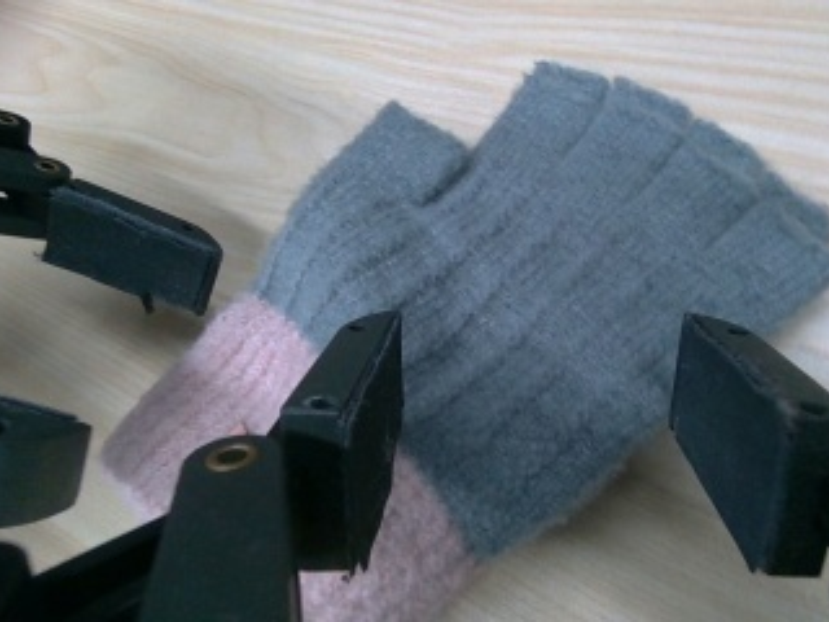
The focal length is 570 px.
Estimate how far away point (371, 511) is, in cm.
7.8
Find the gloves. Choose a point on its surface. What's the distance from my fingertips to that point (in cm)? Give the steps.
Where the fingertips would meet: at (528, 343), depth: about 11.2 cm
Gloves: at (584, 260), depth: about 13.9 cm
Forward = object depth - fingertip depth = 13.9 - 11.2 = 2.7 cm
Right of the fingertips: about 1.6 cm
Down from the fingertips: about -1.9 cm
Straight-line distance = sqrt(forward^2 + right^2 + down^2) = sqrt(2.7^2 + 1.6^2 + (-1.9)^2) = 3.7 cm
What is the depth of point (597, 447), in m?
0.12
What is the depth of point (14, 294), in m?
0.20
